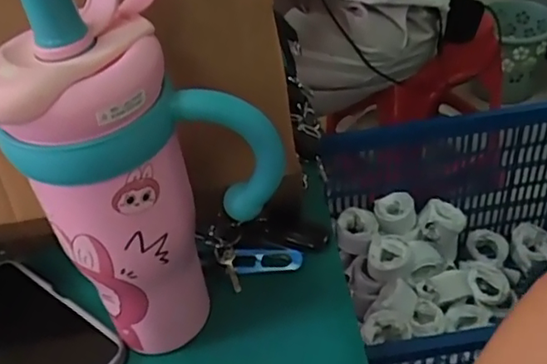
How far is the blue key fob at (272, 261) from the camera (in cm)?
51.0
